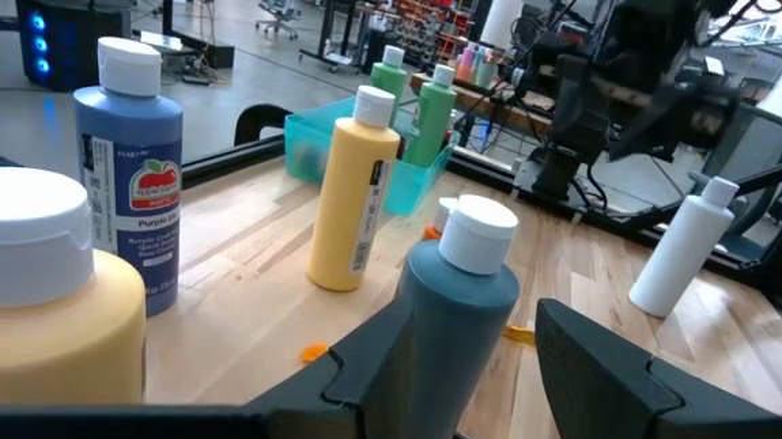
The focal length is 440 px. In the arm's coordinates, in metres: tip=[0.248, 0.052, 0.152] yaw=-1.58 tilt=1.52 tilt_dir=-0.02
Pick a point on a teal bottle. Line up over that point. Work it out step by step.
Teal bottle: at (456, 313)
Spot straight below the gripper: below the image
Offset right in the image ≈ 0.004 m
Offset up in the image ≈ 0.049 m
Image right, in the arm's axes = (cos(yaw), sin(yaw)) = (cos(-1.58), sin(-1.58)) = (-0.009, -1.000)
Image up, in the arm's axes = (-sin(yaw), cos(yaw)) = (1.000, -0.009)
Move = offset right × image right + offset up × image up = 0.004 × (-0.009, -1.000) + 0.049 × (1.000, -0.009) = (0.049, -0.004) m
Goal = tip + move = (0.248, 0.052) + (0.049, -0.004) = (0.297, 0.048) m
Length of the move = √(0.049² + (-0.004)²) = 0.049 m
Lined up before the move (within 0.02 m)? 0.049 ≥ 0.02, so no
